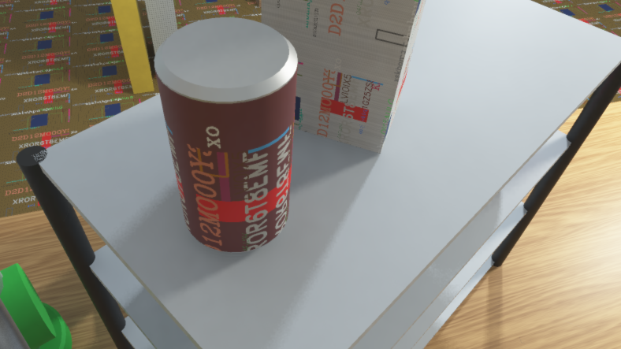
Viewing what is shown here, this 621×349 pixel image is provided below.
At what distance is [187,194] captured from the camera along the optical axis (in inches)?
10.22

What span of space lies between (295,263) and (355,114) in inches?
4.53

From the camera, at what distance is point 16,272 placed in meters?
0.549

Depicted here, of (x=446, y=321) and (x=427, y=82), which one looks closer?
(x=427, y=82)

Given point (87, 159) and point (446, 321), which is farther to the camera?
point (446, 321)

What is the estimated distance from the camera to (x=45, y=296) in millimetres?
687

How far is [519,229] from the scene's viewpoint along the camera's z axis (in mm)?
706

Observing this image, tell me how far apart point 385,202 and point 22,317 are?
44.7 centimetres

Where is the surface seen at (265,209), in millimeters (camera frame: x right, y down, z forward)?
(-25, 19, 265)

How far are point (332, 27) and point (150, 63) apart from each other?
7.272 ft

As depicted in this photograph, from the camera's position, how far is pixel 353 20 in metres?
0.289

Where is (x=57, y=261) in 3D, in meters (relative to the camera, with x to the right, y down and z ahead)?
(-0.385, 0.133, 0.726)

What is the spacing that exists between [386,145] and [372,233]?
0.084 m

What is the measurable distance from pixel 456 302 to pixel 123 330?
46.6 cm

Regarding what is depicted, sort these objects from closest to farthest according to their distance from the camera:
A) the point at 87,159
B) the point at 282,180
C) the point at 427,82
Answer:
1. the point at 282,180
2. the point at 87,159
3. the point at 427,82

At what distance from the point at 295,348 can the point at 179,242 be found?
0.096 metres

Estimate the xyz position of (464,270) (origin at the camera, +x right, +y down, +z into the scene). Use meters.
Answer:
(0.192, 0.120, 0.604)

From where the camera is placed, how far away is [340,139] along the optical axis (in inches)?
14.16

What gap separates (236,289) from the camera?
0.273m

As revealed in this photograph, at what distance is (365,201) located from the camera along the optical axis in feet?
1.065

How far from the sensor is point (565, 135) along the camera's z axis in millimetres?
590

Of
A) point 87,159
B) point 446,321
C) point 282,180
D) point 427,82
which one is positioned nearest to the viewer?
point 282,180

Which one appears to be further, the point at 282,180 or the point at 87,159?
the point at 87,159
